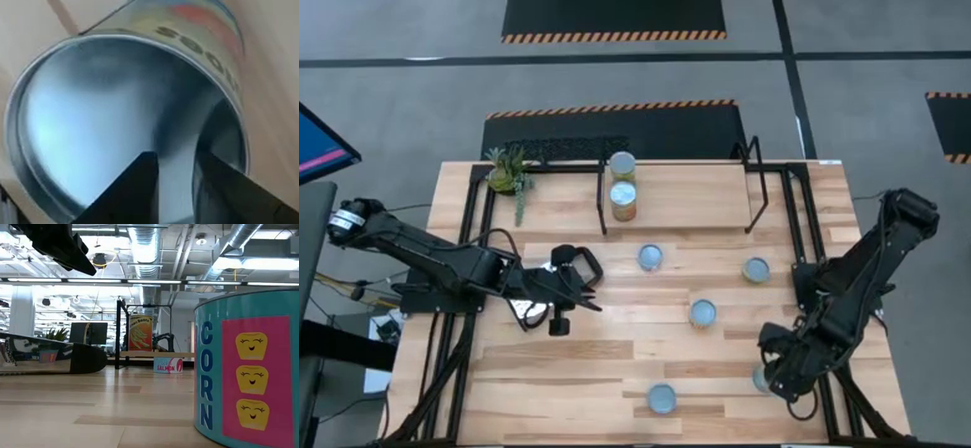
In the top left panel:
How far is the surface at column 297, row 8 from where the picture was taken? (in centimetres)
17.8

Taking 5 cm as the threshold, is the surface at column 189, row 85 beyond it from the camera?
Yep.

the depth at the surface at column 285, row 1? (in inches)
7.0

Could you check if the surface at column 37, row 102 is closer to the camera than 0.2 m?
Yep.

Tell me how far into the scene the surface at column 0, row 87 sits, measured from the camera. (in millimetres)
238

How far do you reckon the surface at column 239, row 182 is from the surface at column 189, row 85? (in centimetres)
3.2

